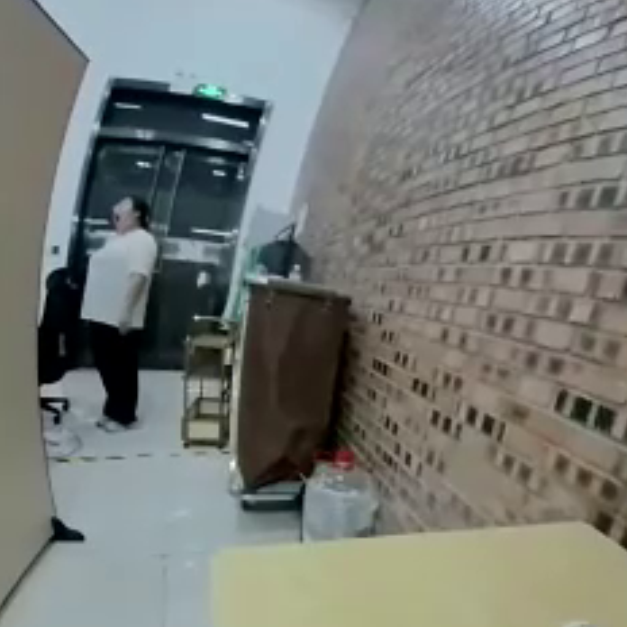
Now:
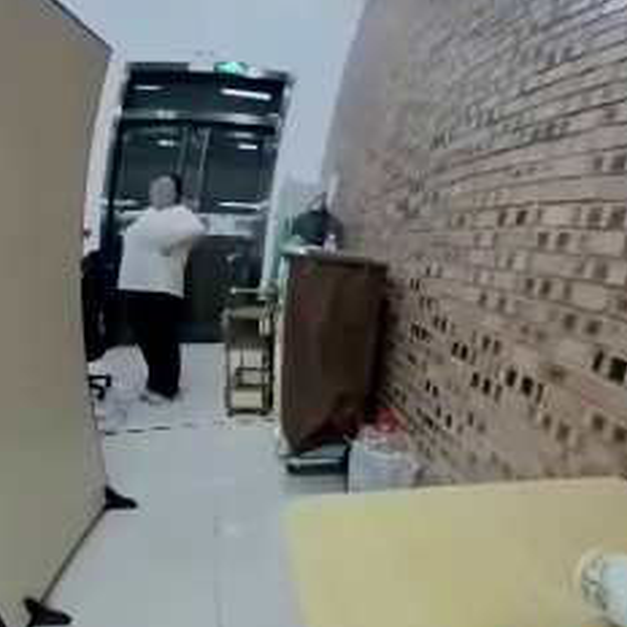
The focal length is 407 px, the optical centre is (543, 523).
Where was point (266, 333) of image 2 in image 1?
[227, 363]
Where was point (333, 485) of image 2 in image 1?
[288, 522]
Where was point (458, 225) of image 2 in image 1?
[422, 260]
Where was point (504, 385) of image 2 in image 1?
[464, 423]
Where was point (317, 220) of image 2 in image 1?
[283, 250]
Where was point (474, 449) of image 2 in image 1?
[433, 490]
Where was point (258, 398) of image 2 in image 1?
[215, 430]
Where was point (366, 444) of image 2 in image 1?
[321, 482]
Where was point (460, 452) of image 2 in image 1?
[419, 493]
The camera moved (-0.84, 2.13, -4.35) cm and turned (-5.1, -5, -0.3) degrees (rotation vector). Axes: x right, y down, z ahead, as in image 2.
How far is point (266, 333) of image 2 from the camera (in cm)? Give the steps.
Same point in image 1: (227, 363)
Lens distortion: too large to triangulate
Estimated depth ~ 234.0 cm
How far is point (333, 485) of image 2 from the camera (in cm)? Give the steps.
Same point in image 1: (288, 522)
Lens distortion: too large to triangulate
Estimated depth ~ 187.5 cm
